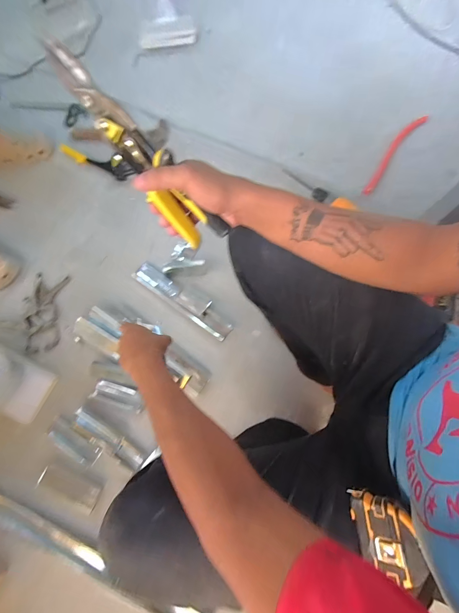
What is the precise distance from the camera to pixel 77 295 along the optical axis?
76.6 cm

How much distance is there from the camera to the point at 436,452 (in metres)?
0.26

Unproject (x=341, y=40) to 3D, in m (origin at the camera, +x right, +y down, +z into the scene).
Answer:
(0.407, -0.966, 0.996)

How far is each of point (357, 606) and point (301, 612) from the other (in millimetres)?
30

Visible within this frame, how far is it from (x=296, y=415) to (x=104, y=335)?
20.02 inches

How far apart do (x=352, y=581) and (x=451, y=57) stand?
5.040 ft

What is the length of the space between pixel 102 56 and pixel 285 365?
1.21m

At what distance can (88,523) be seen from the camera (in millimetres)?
594

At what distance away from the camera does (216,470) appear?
0.813ft

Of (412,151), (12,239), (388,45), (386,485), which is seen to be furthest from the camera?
(388,45)

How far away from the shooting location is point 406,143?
0.86 metres

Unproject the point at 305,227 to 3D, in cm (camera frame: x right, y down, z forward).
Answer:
(9.1, -9.4, 32.6)

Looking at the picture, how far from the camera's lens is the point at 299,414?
66.4 cm

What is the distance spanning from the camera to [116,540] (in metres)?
0.26

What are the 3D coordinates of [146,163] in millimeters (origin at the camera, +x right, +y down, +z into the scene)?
(-91, -156, 299)

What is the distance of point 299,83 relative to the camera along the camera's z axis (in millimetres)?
996

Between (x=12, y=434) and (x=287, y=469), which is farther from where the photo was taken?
(x=12, y=434)

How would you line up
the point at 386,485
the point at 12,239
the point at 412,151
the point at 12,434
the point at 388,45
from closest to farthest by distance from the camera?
the point at 386,485 < the point at 12,434 < the point at 12,239 < the point at 412,151 < the point at 388,45

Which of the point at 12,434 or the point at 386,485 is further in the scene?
the point at 12,434

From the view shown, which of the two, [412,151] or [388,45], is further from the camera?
[388,45]

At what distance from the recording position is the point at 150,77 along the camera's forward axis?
1.00 metres

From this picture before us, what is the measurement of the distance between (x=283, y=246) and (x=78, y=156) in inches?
32.52

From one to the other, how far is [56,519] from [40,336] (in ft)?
1.39
